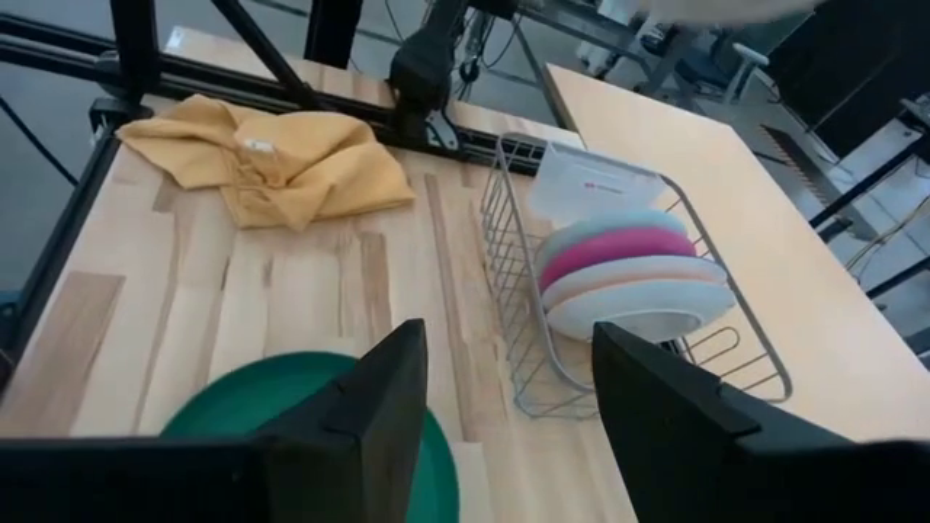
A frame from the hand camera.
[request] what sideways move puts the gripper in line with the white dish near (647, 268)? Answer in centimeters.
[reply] 16.6 cm to the right
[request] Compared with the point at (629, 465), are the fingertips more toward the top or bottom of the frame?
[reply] top
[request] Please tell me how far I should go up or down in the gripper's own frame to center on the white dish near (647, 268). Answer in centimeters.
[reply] 11.9 cm down
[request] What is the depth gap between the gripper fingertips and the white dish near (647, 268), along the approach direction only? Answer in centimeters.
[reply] 35.6 cm
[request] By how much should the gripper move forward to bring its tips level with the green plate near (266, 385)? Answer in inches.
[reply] 10.5 in
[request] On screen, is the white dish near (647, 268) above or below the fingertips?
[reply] above
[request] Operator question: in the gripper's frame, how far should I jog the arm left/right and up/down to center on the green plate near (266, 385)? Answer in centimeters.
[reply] 20.2 cm to the left; 20.1 cm down
